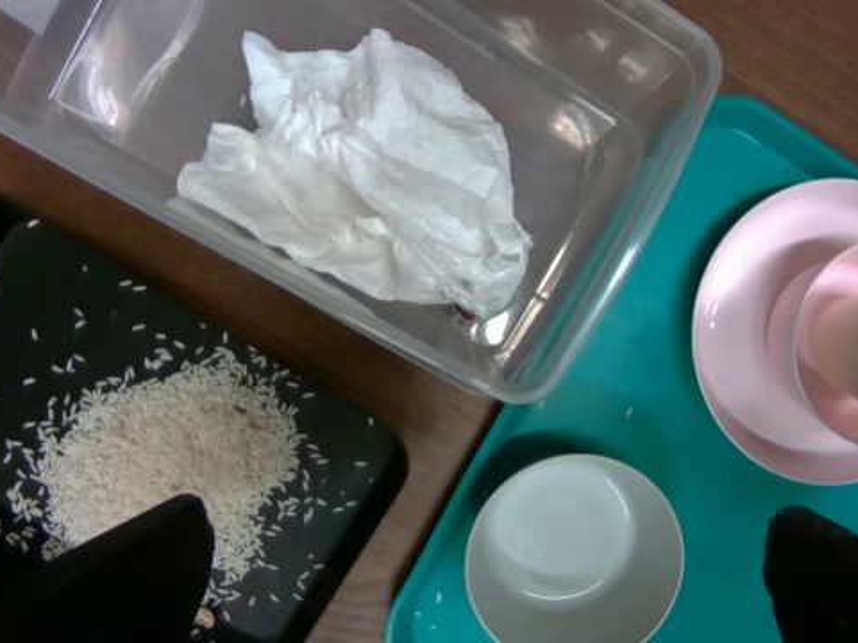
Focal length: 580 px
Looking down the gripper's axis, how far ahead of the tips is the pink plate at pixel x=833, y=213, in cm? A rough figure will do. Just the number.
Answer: 28
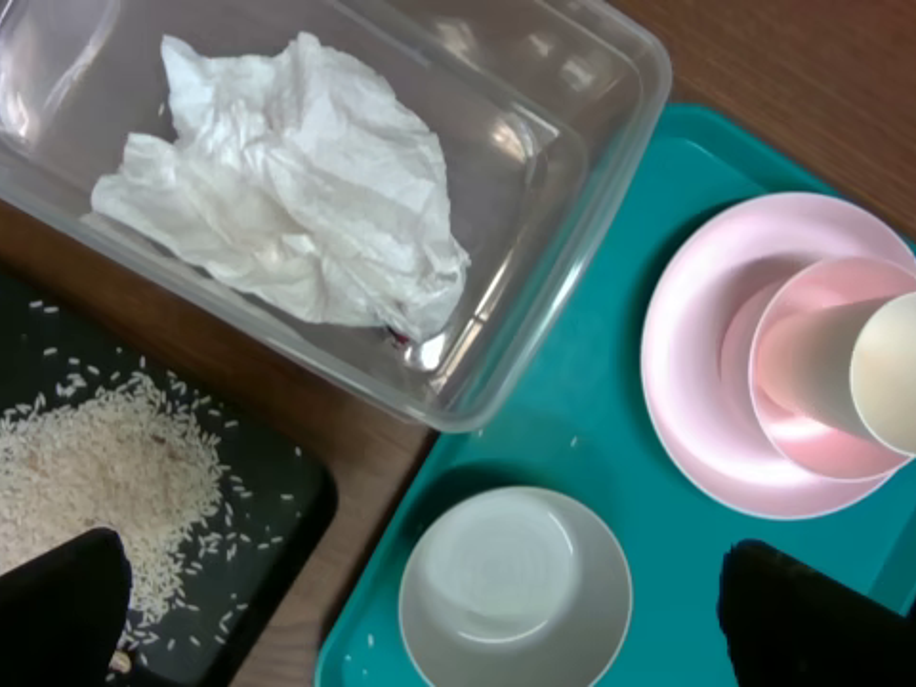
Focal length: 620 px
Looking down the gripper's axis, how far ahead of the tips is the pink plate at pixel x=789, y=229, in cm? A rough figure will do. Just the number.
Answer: 28
